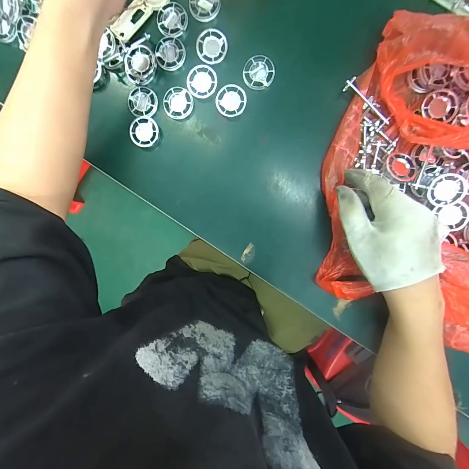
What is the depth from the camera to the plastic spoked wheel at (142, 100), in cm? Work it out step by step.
Edges: (127, 102), (158, 101)
Actual size across the line of sight ≈ 4.1 cm
Size in the image = √((158 − 127)² + (102 − 101)²) = 31 px
Focal length ≈ 250 px
Depth = focal length × actual size / size in the image = 250 × 4.1 / 31 = 33.1 cm
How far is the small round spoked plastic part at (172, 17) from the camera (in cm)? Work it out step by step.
Edges: (172, 1), (172, 37)
Actual size across the line of sight ≈ 4.5 cm
Size in the image = 37 − 1 = 36 px
Depth = focal length × actual size / size in the image = 250 × 4.5 / 36 = 31.2 cm
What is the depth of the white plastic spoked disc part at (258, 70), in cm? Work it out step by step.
Edges: (258, 54), (258, 90)
Actual size across the line of sight ≈ 4.6 cm
Size in the image = 90 − 54 = 36 px
Depth = focal length × actual size / size in the image = 250 × 4.6 / 36 = 31.9 cm
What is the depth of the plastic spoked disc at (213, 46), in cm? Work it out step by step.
Edges: (211, 28), (211, 65)
Actual size across the line of sight ≈ 4.6 cm
Size in the image = 65 − 28 = 37 px
Depth = focal length × actual size / size in the image = 250 × 4.6 / 37 = 31.1 cm
